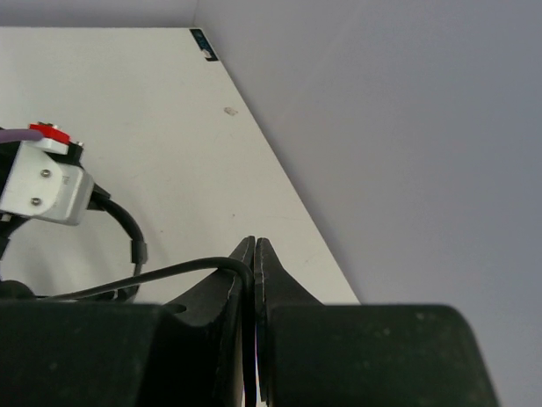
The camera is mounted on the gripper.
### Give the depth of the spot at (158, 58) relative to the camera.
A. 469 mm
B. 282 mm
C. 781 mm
C

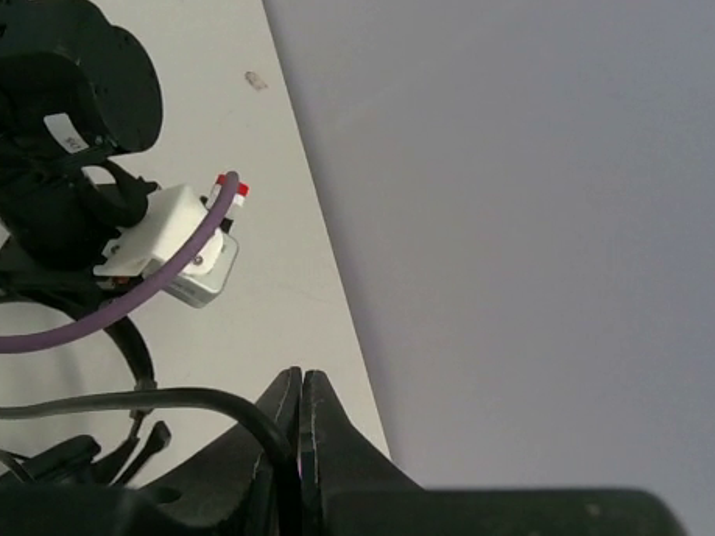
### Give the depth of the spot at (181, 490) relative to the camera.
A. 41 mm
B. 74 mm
B

